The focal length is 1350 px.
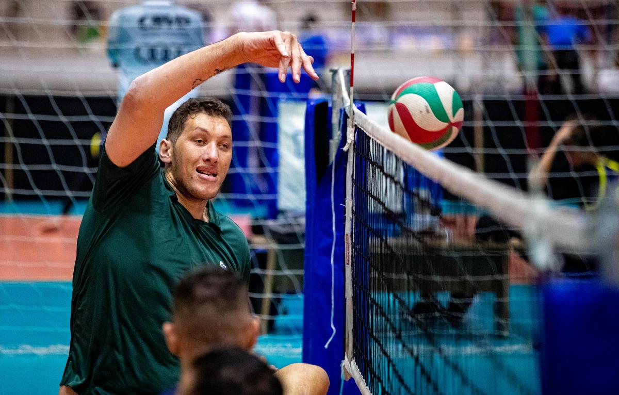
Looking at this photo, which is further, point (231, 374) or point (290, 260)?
point (290, 260)

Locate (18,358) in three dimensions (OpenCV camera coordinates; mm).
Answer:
(-1827, 1010, 8469)

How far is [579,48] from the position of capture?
555 inches

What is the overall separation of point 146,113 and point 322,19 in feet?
57.0

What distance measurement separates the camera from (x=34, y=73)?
69.2 feet

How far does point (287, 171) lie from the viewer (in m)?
11.9

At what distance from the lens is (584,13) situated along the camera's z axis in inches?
721

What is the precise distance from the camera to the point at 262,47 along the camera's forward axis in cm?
433

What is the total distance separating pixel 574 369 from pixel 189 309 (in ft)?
3.86

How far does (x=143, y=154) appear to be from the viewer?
4.27 m

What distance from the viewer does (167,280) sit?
173 inches

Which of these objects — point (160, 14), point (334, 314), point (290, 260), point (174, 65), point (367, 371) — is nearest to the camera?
point (174, 65)

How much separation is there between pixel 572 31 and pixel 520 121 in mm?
2161

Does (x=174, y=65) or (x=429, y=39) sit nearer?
(x=174, y=65)

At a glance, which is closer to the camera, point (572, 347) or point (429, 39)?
point (572, 347)

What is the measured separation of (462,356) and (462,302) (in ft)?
2.71

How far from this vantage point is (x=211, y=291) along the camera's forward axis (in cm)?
303

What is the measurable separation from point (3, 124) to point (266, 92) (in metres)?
5.54

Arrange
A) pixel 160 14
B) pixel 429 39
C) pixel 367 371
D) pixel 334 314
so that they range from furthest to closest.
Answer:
pixel 429 39, pixel 160 14, pixel 334 314, pixel 367 371

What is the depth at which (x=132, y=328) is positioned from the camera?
4285 millimetres

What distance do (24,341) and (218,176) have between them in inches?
188

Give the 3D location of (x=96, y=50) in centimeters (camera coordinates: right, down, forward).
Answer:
(-334, -230, 2109)

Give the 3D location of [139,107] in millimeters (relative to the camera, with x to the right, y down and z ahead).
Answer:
(-515, -274, 4078)
